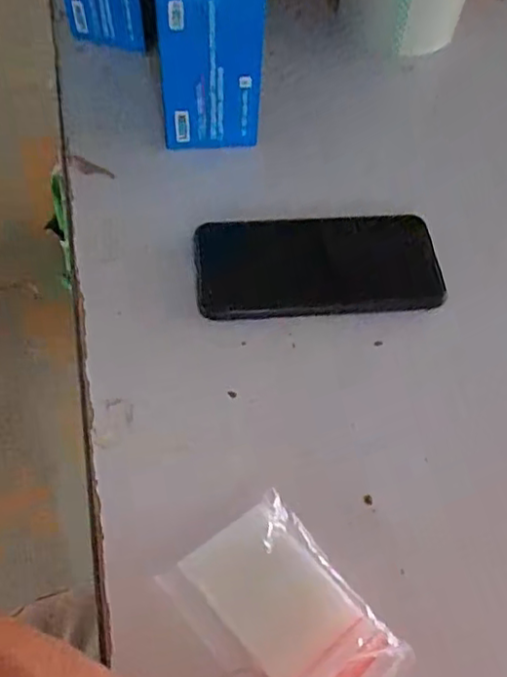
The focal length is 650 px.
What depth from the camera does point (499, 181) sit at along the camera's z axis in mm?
543

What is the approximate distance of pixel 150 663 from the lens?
0.299m

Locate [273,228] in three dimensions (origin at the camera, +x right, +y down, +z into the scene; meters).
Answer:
(0.014, -0.075, 0.452)

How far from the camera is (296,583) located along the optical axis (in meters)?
0.312

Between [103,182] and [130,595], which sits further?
[103,182]

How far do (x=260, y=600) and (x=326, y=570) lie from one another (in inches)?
1.37

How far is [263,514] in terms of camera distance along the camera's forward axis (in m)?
0.331

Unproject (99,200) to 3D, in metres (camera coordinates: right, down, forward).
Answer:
(-0.127, -0.113, 0.542)

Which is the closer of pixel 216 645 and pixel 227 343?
pixel 216 645

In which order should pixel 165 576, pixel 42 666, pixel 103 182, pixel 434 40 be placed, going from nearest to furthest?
pixel 42 666 < pixel 165 576 < pixel 103 182 < pixel 434 40

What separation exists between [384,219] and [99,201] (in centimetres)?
23.7

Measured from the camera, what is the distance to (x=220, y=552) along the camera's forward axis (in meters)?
0.322

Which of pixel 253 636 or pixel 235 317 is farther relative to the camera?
pixel 235 317

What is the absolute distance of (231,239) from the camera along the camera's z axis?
0.455 m

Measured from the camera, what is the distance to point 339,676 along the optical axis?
11.27 inches

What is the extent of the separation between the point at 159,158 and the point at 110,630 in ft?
1.261

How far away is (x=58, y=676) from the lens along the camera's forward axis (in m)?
0.255

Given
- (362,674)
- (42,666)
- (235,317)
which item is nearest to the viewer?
(42,666)

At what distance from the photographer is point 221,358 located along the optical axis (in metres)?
0.414

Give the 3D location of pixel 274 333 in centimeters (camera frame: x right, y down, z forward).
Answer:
(1.3, -0.3, 40.9)

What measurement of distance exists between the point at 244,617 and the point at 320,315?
18.6 cm

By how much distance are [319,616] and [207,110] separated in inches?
14.99
